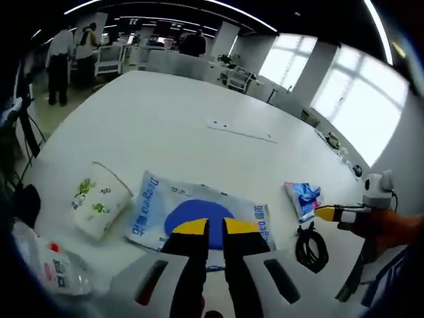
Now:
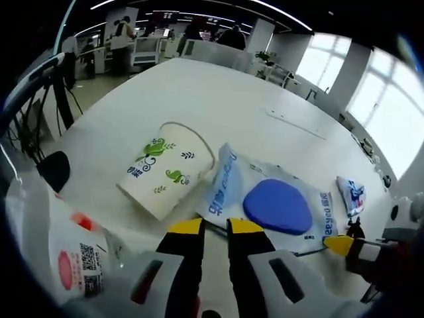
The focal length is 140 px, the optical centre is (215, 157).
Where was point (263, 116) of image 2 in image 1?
[202, 130]
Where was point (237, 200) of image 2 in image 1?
[158, 222]
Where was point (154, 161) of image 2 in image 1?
[84, 197]
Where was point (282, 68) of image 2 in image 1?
[244, 70]
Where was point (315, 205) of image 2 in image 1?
[246, 219]
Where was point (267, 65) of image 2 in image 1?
[229, 68]
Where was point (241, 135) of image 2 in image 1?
[172, 155]
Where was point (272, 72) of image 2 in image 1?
[234, 75]
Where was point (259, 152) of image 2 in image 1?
[188, 171]
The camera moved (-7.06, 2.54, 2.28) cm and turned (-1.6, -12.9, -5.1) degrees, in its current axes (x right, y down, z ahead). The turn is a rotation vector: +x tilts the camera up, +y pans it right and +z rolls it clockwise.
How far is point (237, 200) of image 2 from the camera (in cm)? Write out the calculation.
Match in image 1: (158, 222)
Lens distortion: too large to triangulate
Depth ≈ 15.2 cm
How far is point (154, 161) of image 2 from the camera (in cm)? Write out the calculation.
Match in image 1: (84, 197)
Lens distortion: too large to triangulate
Depth ≈ 10.1 cm
